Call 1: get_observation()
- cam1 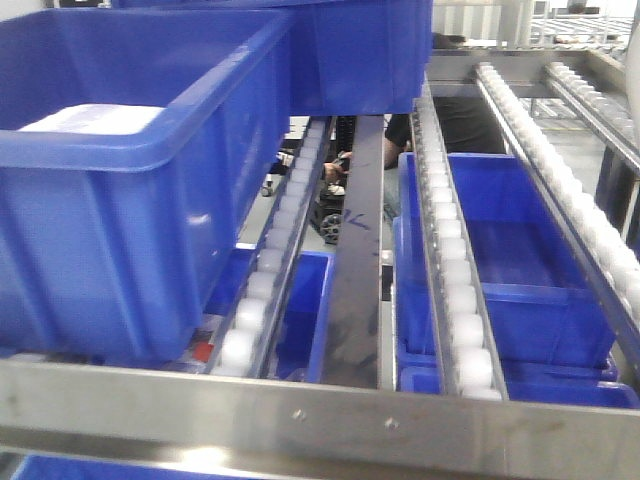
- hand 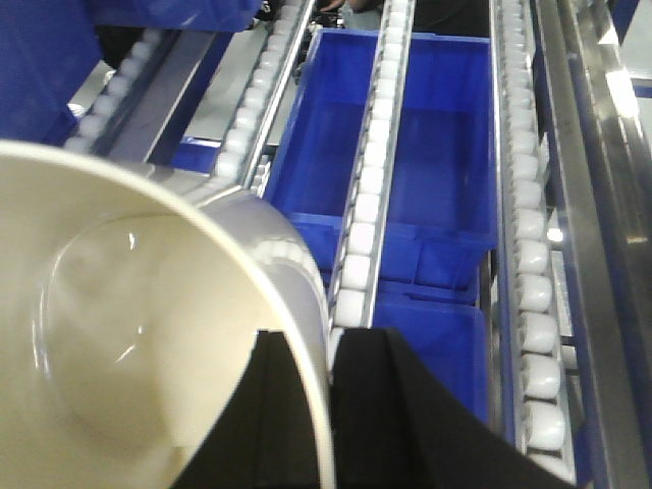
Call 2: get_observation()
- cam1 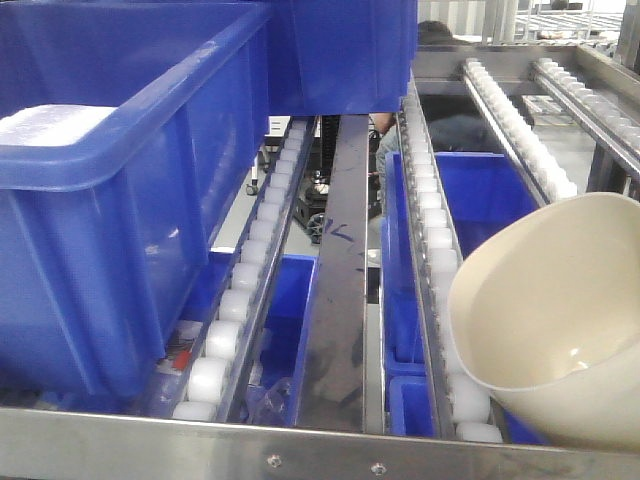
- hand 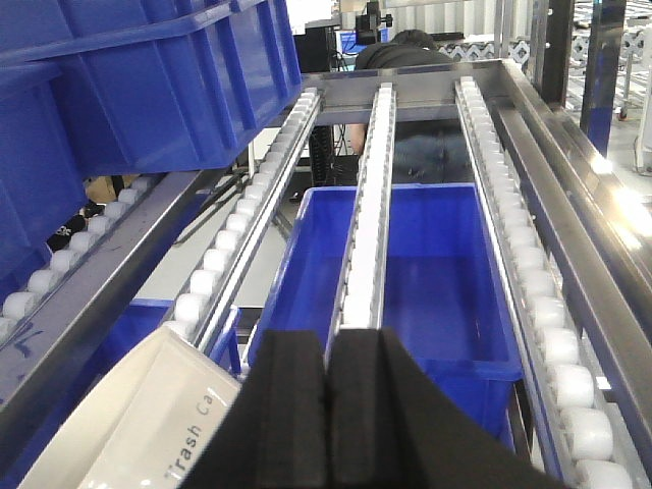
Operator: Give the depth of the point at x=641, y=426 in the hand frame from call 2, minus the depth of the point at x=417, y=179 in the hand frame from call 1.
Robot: -64.7 cm
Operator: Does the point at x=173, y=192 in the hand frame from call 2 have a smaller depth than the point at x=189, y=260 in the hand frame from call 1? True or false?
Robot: false
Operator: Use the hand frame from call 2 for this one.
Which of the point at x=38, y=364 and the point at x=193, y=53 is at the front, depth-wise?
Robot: the point at x=38, y=364
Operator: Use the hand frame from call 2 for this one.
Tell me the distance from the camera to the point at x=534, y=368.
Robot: ~35.0 cm
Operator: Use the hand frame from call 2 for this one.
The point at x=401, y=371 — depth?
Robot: ~9.3 cm
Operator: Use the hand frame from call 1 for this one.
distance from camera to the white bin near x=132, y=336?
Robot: ~16.7 cm
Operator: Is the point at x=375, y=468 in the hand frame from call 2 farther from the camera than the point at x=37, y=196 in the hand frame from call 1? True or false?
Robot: false
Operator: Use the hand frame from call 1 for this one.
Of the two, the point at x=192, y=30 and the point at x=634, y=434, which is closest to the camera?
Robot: the point at x=634, y=434
